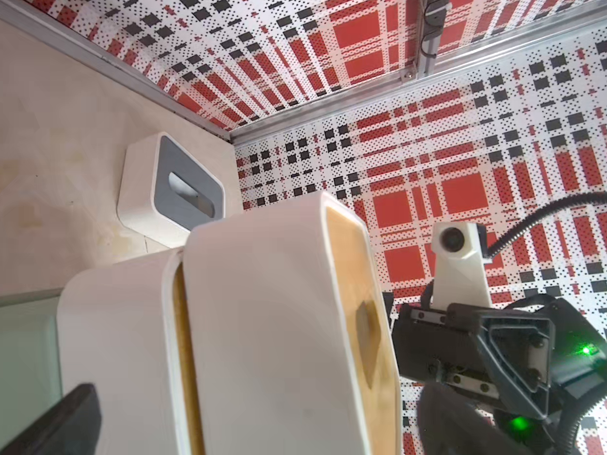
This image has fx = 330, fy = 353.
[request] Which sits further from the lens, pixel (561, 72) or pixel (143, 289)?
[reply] pixel (561, 72)
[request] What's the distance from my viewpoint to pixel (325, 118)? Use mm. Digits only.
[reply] 803
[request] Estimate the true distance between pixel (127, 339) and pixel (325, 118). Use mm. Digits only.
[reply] 754
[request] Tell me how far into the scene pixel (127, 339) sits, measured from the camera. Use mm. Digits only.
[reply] 115
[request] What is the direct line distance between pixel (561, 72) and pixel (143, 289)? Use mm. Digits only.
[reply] 843
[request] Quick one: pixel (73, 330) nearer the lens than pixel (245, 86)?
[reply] yes
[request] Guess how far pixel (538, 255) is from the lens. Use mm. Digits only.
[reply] 696
